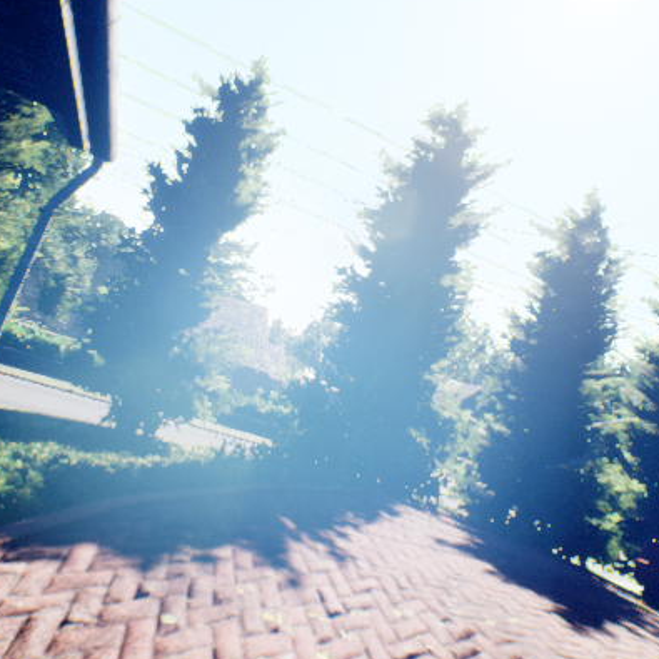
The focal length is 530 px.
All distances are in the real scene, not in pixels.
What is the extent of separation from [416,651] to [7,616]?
8.57 feet

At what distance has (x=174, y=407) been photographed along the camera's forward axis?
11.7m

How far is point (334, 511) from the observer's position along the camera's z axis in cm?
770

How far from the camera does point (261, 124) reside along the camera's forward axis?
38.9 ft

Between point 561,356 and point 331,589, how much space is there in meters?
12.6

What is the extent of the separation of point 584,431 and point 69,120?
48.0 feet

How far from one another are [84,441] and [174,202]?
5.57 meters

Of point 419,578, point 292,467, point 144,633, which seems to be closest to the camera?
point 144,633

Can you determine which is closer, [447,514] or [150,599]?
[150,599]

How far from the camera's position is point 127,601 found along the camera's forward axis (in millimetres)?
3462

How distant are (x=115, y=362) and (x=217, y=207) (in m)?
3.85

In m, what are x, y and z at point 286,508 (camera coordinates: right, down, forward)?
(-0.54, 2.15, 6.92)

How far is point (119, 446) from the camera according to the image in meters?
9.87

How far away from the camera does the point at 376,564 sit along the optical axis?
5691 mm

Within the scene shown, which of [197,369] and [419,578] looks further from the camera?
[197,369]

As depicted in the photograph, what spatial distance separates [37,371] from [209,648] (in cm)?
2677

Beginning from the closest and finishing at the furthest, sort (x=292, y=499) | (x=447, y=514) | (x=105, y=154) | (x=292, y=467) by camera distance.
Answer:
(x=105, y=154)
(x=292, y=499)
(x=292, y=467)
(x=447, y=514)

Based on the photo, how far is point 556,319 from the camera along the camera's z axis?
15.5 metres

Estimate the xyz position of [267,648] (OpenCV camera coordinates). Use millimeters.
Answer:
(-371, 1871, 3439)

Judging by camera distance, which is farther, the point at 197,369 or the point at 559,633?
the point at 197,369

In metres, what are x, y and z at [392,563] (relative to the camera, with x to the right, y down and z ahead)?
(0.67, 2.41, 5.97)

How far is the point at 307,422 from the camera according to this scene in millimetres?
12317

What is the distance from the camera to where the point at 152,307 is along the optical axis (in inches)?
440
